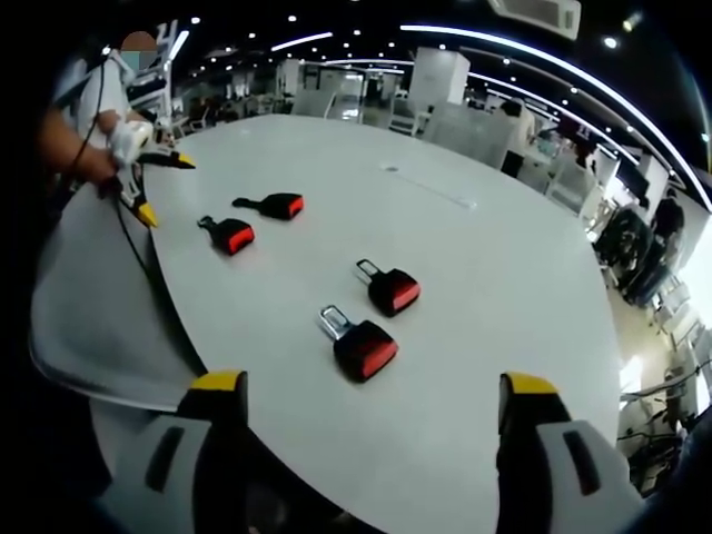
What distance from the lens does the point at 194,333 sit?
8.39 inches

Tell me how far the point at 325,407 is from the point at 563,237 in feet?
2.496

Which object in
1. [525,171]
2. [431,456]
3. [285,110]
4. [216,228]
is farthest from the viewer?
[285,110]

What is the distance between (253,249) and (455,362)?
31.1cm

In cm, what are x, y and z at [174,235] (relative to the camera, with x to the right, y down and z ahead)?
(-35.4, -6.9, 32.9)

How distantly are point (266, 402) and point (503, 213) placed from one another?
25.31 inches

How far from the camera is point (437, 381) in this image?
0.215m

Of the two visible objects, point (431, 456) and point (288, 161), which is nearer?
point (431, 456)

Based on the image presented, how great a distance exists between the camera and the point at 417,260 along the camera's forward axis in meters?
0.345

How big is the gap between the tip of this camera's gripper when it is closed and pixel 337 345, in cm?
9.4

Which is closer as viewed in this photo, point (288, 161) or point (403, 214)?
point (403, 214)

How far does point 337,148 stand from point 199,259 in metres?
0.626

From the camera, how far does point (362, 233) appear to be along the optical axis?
37.9 cm

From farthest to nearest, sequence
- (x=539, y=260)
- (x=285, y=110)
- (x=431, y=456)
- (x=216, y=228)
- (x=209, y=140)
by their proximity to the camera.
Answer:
1. (x=285, y=110)
2. (x=209, y=140)
3. (x=539, y=260)
4. (x=216, y=228)
5. (x=431, y=456)

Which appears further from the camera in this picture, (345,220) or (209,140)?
(209,140)

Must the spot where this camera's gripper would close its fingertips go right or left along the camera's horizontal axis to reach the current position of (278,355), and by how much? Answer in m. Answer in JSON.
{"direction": "left", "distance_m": 0.090}

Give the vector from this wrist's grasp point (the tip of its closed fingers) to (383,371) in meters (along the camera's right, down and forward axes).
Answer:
(0.015, 0.036, 0.094)

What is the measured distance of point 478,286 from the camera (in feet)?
1.053

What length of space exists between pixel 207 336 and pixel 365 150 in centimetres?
74.8

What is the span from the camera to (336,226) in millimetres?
385

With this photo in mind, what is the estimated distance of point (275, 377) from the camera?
0.199 m

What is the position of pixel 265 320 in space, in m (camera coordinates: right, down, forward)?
(-0.110, 0.054, 0.243)

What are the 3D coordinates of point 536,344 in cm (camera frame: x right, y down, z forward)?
(24.0, 10.0, 25.2)

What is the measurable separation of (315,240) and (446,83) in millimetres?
5177

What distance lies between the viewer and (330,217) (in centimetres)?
40.5

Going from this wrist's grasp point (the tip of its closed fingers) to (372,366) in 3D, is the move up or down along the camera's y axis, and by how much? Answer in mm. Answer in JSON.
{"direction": "down", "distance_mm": 24}

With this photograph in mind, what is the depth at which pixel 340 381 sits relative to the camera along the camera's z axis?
207 mm
